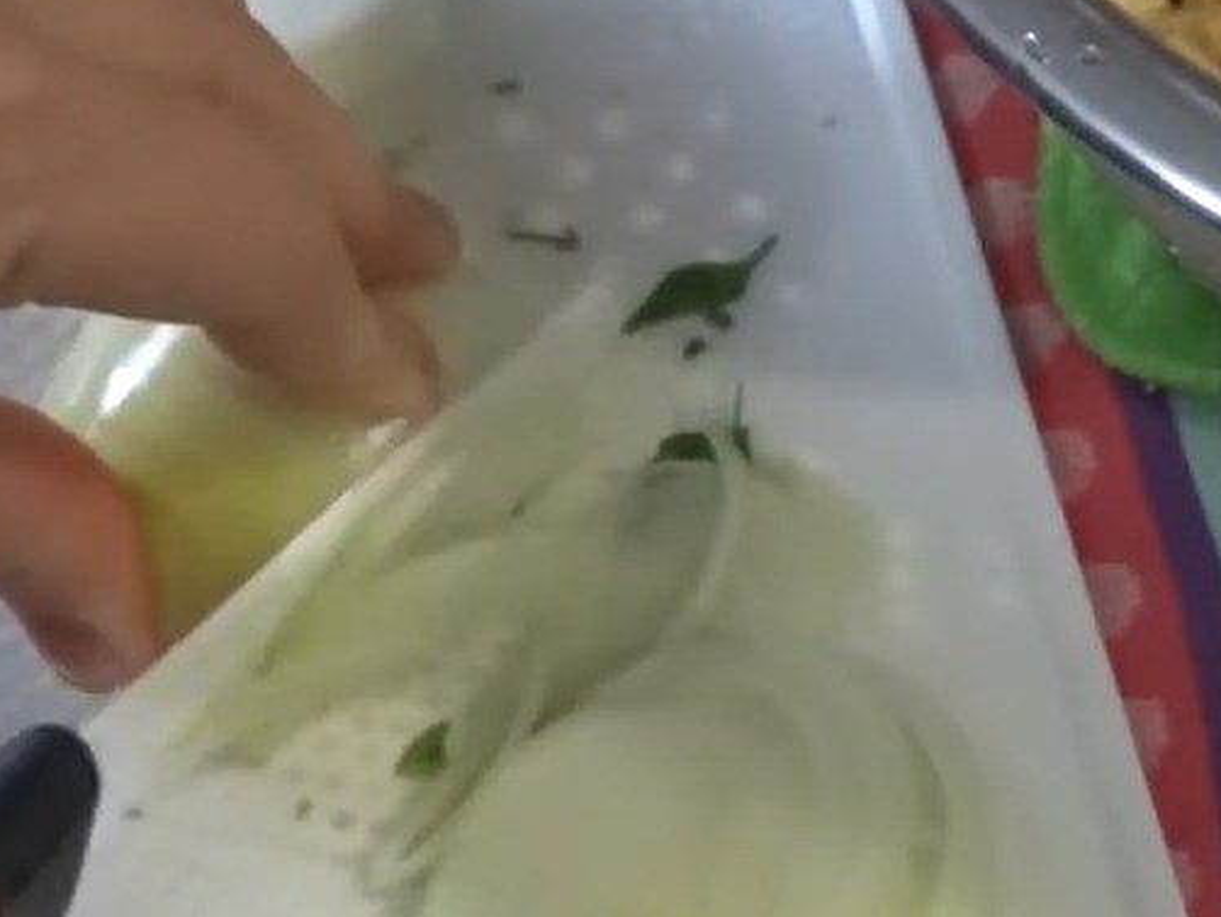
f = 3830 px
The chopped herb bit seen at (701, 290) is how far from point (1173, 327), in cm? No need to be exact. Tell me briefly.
About 6 cm apart.
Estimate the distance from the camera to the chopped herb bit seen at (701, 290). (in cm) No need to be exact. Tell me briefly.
Around 50 cm.
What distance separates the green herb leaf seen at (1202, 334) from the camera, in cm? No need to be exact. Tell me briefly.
Looks like 48 cm.
